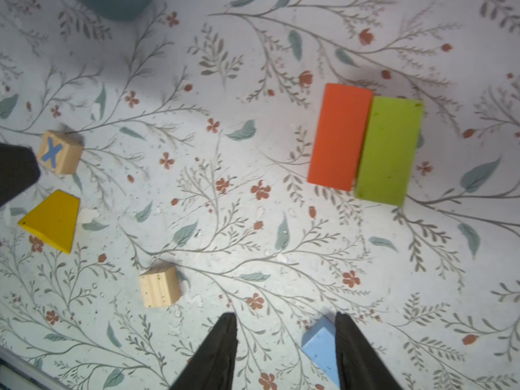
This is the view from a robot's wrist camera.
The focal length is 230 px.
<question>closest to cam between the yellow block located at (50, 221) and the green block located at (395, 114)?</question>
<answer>green block</answer>
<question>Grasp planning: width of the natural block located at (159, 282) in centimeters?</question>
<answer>3.4</answer>
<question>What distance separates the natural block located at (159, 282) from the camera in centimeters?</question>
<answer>20.9</answer>
